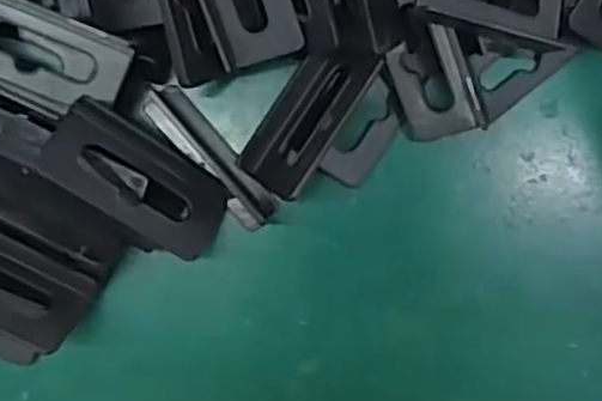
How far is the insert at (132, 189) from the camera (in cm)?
20.6
